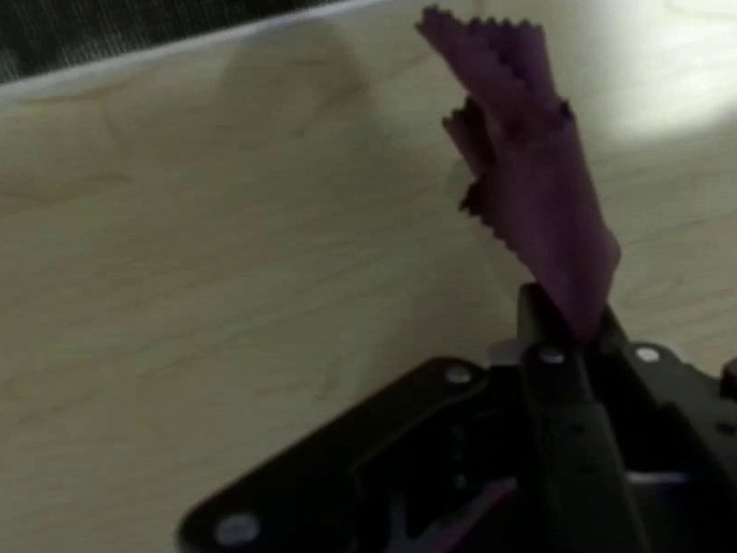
How far is the maroon cloth from where the picture was taken? Use cm. A rough figure will do. Not visible? Then just say N/A.
=> 14 centimeters
From the camera, how far is the spot at 472,102? Use cm. A rough figure will do.
=> 14 centimeters
